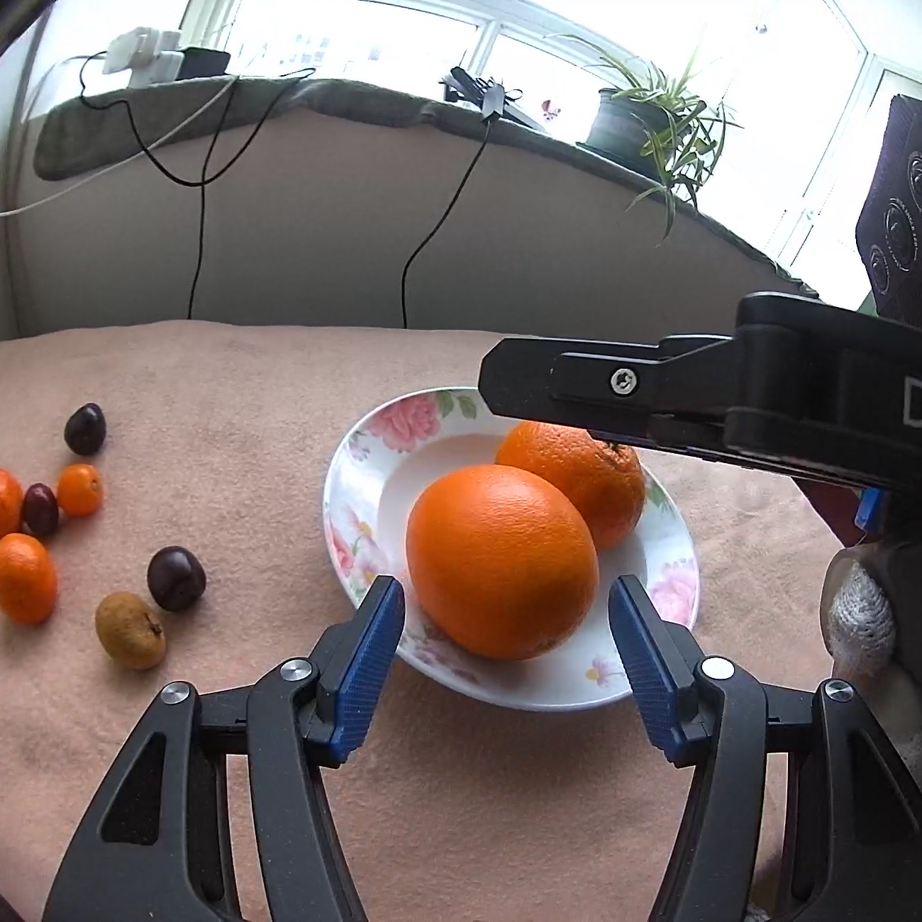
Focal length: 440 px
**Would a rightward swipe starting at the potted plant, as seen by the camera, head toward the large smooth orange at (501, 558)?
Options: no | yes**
no

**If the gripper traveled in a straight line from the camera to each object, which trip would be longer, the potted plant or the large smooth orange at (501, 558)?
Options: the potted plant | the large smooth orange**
the potted plant

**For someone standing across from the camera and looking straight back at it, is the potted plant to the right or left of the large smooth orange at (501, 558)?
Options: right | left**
left

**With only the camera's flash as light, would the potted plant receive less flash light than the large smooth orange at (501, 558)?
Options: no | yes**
yes

